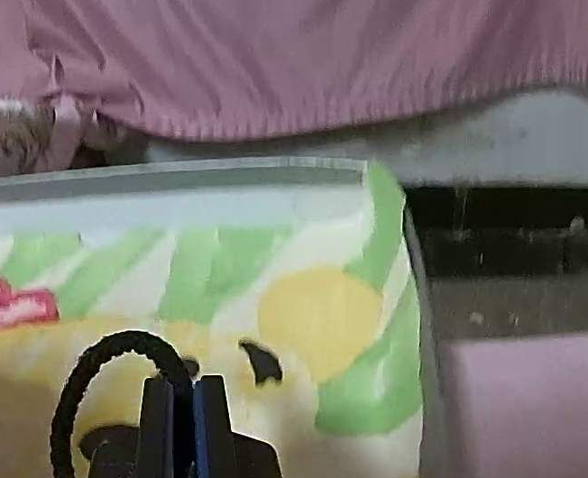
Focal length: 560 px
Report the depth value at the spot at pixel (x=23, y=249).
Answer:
27.5 centimetres
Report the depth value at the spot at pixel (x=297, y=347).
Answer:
20.9 centimetres
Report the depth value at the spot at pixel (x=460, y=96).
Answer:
118.7 centimetres
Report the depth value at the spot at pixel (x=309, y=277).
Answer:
24.1 centimetres
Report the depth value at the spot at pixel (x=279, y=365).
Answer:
20.2 centimetres
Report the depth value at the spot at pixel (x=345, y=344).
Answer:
20.6 centimetres
